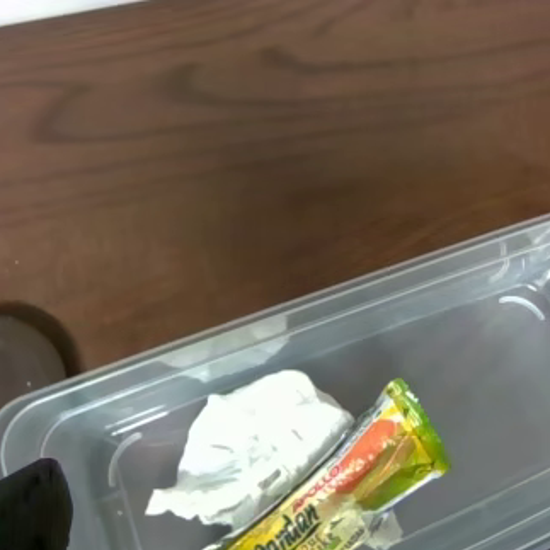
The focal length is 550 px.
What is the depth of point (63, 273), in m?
0.338
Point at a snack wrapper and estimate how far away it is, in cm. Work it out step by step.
Pixel: (390, 458)
Edges: (307, 478), (365, 536)
Apparent size = √((365 − 307)² + (536 − 478)²) = 82 px
Actual size ≈ 4.2 cm
Distance = focal length × actual size / apparent size = 550 × 4.2 / 82 = 28.2 cm
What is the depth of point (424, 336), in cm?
34.7
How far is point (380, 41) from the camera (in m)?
0.415
